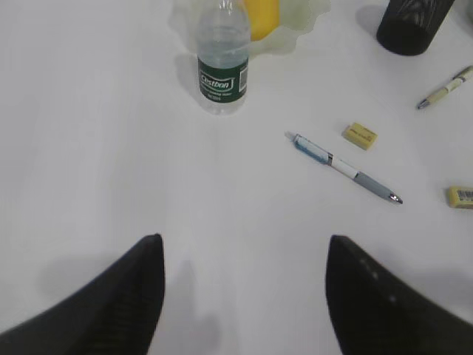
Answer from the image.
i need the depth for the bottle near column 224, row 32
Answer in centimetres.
36.7
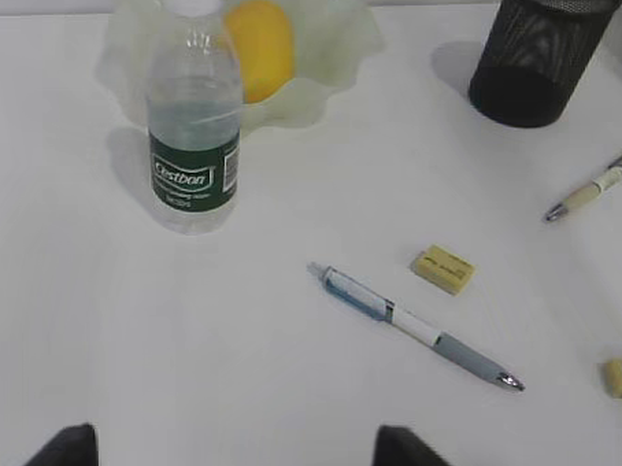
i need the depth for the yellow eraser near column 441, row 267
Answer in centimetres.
44.6
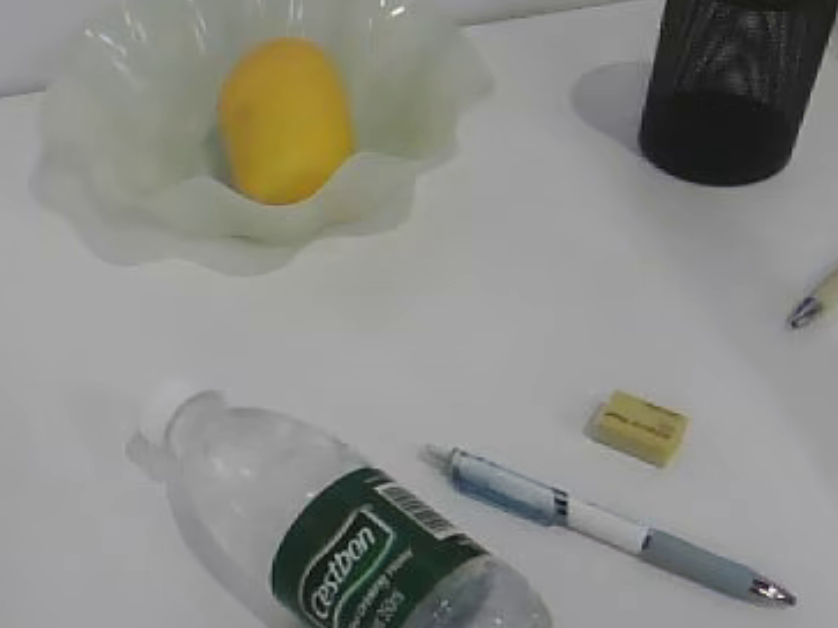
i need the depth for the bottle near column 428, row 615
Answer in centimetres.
35.3
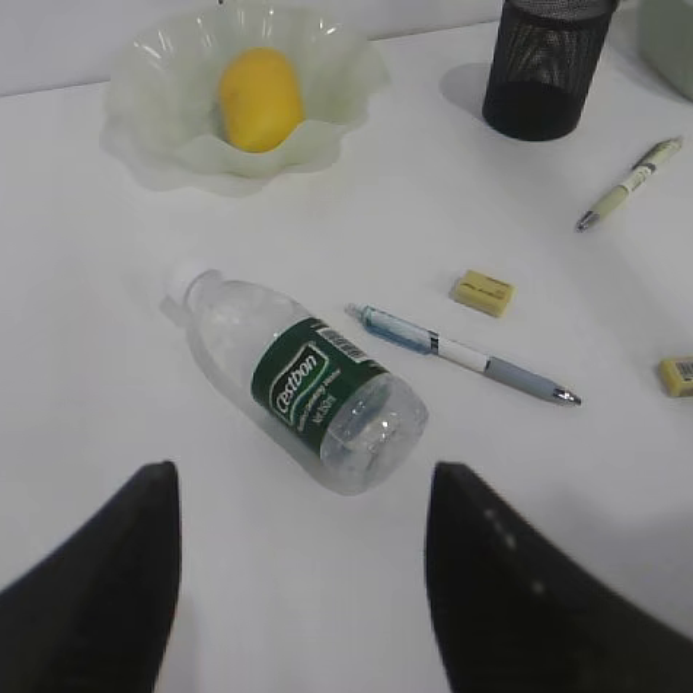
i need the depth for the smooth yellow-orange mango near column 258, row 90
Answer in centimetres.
53.7
